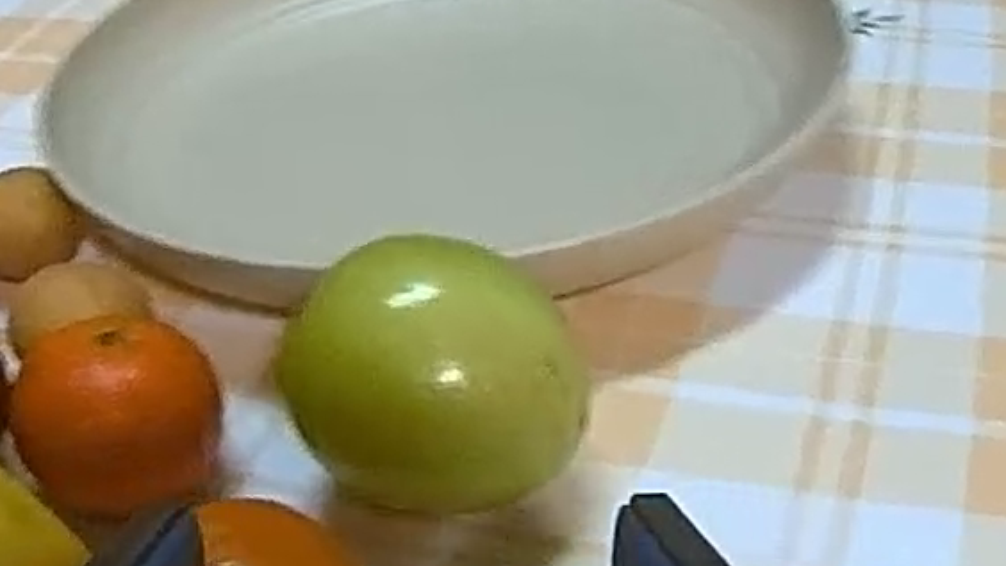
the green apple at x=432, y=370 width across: 46 mm.
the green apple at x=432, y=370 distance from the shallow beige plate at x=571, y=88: 150 mm.
